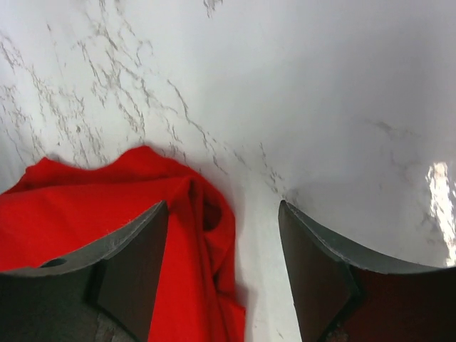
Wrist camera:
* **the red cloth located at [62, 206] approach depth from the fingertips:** 3.7 cm
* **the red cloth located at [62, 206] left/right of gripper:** Left
